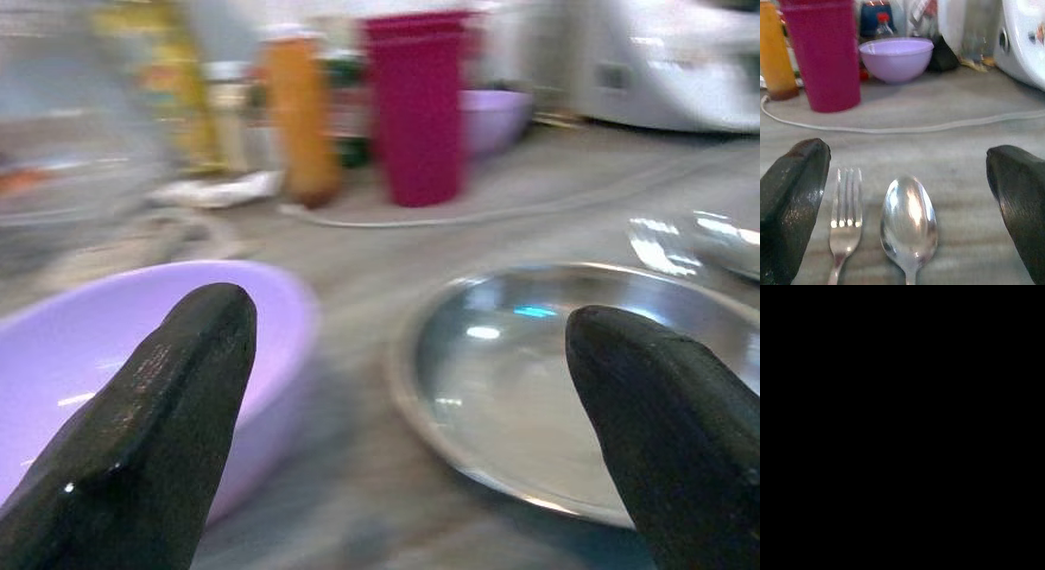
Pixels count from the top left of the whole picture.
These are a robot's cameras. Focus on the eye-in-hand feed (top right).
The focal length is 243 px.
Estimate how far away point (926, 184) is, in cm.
21.7
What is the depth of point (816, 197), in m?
0.09
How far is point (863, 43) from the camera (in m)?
0.53
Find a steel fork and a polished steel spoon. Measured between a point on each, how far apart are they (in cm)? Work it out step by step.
Steel fork: at (846, 222), depth ~ 18.3 cm
Polished steel spoon: at (908, 221), depth ~ 16.5 cm
Difference in the image plane ~ 4.6 cm
Depth difference = 18.3 - 16.5 = 1.8 cm
Straight-line distance = sqrt(difference in the image plane**2 + depth difference**2) = sqrt(4.6**2 + 1.8**2) = 4.9 cm
